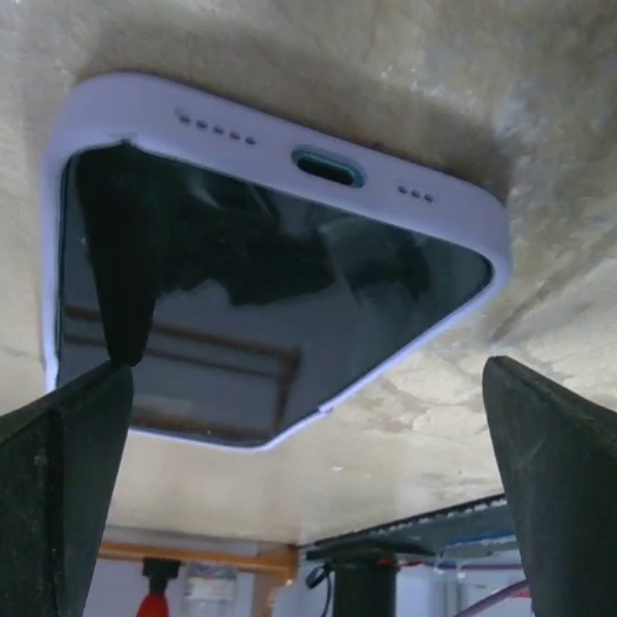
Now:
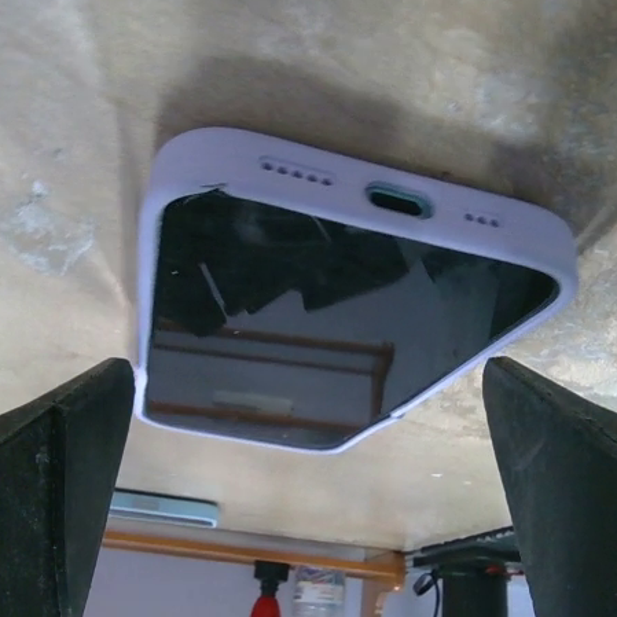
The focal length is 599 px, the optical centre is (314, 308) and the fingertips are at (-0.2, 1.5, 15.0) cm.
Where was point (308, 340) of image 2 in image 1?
[216, 337]
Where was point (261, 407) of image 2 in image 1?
[161, 406]
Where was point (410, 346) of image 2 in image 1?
[320, 349]
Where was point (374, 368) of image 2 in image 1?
[279, 372]
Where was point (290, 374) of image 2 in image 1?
[194, 373]
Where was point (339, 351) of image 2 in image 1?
[246, 352]
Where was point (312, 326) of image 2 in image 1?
[221, 322]
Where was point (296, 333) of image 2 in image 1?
[204, 329]
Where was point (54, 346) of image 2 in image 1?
out of view
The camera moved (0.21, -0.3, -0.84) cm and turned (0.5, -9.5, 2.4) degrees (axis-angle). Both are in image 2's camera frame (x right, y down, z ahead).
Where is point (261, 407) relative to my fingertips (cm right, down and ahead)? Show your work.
Match in image 1: (161, 406)
Lens distortion: small
Without the rotation = (161, 406) rotated by (-0.5, 9.5, -2.4) degrees = (267, 413)
Disparity in x = 267 - 261 = 6 px, too small to triangulate
Depth ≈ 19.0 cm
Right of the camera = (x - centre x) * depth / focal length = (261 - 314) * 19.0 / 599 = -1.7 cm
Down from the camera = (y - centre y) * depth / focal length = (407 - 308) * 19.0 / 599 = 3.1 cm
Offset = (right, down, depth) - fingertips = (-1.7, 3.1, 19.0) - (-0.2, 1.5, 15.0) = (-1.5, 1.6, 4.0) cm
Is that point where the fingertips would close? no
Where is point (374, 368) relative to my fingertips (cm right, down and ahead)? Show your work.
Match in image 1: (279, 372)
Lens distortion: small
Without the rotation = (279, 372) rotated by (-0.5, 9.5, -2.4) degrees = (381, 377)
Disparity in y = 377 - 368 = 9 px, too small to triangulate
Depth ≈ 15.3 cm
Right of the camera = (x - centre x) * depth / focal length = (374 - 314) * 15.3 / 599 = 1.5 cm
Down from the camera = (y - centre y) * depth / focal length = (368 - 308) * 15.3 / 599 = 1.5 cm
Offset = (right, down, depth) - fingertips = (1.5, 1.5, 15.3) - (-0.2, 1.5, 15.0) = (1.7, 0.0, 0.3) cm
Is that point where the fingertips would close? yes
